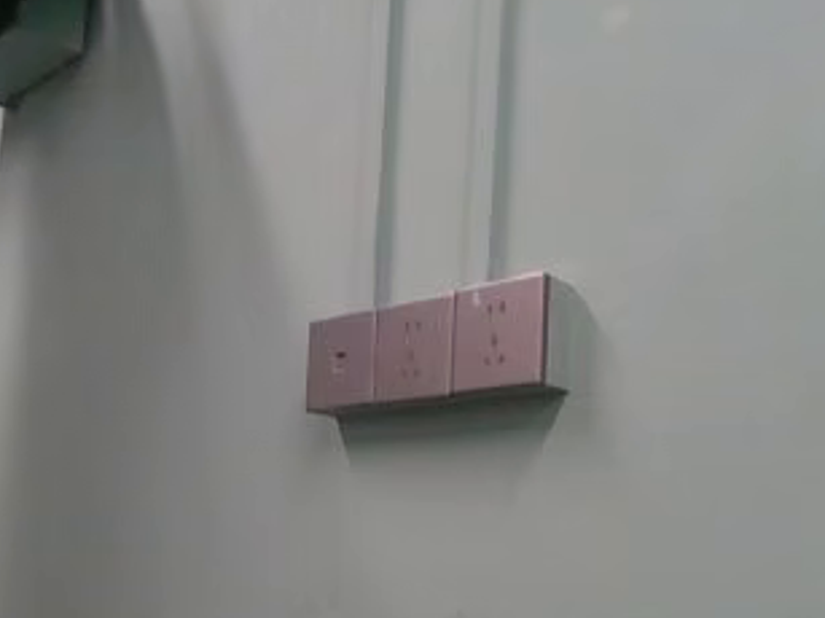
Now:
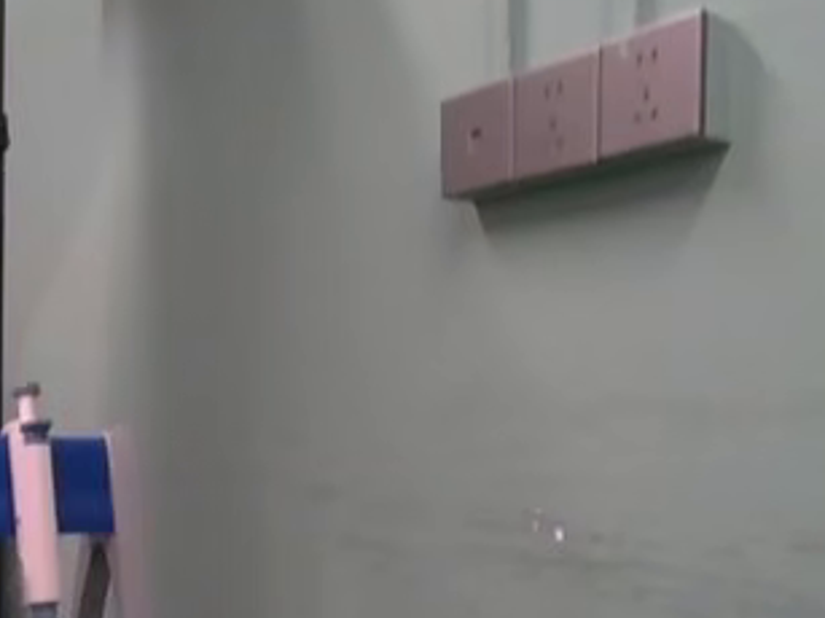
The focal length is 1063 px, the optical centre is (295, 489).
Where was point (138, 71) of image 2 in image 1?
[23, 256]
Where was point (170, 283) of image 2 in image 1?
[36, 461]
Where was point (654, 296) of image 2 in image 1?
[497, 523]
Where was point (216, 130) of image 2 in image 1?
[94, 321]
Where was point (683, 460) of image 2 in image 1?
out of view
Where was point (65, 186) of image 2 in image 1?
out of view
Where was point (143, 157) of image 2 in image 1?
[21, 337]
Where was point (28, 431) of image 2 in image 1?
out of view
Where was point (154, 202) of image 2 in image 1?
[27, 382]
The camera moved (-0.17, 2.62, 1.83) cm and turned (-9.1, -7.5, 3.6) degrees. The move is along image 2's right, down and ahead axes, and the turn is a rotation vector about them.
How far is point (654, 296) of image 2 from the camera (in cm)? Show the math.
Same point in image 1: (497, 523)
Lens distortion: small
Without the rotation = (497, 523) rotated by (9.1, 7.5, -3.6) degrees = (645, 334)
Parallax in y = 334 - 296 = 38 px
Pixels from centre = 334 - 489 = -155 px
Depth = (focal length · move down - pixels from centre · move ahead) / parallax = (1063 · 2.62 - (-155) · 1.83) / 38 = (2785.06 - (-283.65)) / 38 = 3068.71 / 38 = 80.8 cm
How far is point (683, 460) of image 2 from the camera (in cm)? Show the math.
Same point in image 1: out of view, so can't triangulate
Depth by eye ≈ 77.6 cm
